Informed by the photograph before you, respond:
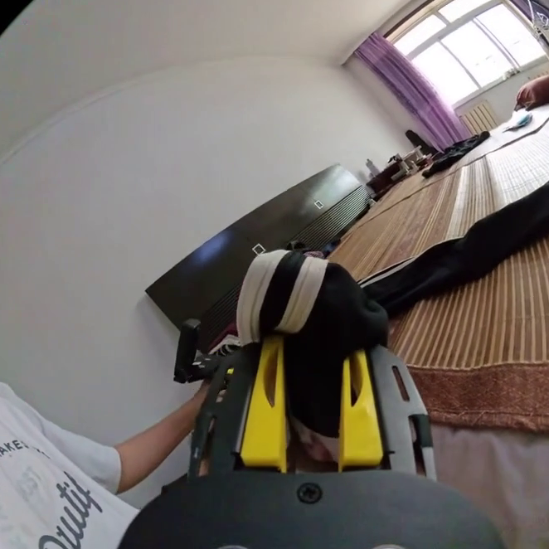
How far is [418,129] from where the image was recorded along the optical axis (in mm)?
3494

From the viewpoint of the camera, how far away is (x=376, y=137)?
10.490 feet

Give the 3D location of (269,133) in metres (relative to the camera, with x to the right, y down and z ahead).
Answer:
(-0.089, -1.532, 2.352)

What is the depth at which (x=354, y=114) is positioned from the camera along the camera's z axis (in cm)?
316.4

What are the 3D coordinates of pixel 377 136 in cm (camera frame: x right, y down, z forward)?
(156.5, -228.3, 323.3)

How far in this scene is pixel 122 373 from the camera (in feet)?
4.294

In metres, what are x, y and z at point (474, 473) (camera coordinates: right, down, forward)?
(0.167, 0.166, 0.102)

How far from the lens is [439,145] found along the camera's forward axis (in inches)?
130.06

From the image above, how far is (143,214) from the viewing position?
1667mm

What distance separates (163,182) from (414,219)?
6.056 ft

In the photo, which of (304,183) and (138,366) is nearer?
(138,366)

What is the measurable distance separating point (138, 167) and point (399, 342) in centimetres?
222.5

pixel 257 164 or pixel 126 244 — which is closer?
pixel 126 244

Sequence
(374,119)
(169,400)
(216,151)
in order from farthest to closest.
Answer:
1. (374,119)
2. (216,151)
3. (169,400)

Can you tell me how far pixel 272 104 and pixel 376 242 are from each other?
8.514 feet

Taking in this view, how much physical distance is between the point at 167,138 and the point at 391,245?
216.2 cm

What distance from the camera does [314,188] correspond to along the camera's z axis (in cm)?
226.4

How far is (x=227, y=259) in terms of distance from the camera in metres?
1.696

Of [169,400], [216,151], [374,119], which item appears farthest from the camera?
[374,119]

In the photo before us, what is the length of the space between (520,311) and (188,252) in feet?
5.938

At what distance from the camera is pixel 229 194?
1975 millimetres

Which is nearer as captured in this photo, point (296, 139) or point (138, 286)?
point (138, 286)

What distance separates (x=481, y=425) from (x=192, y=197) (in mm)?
2066
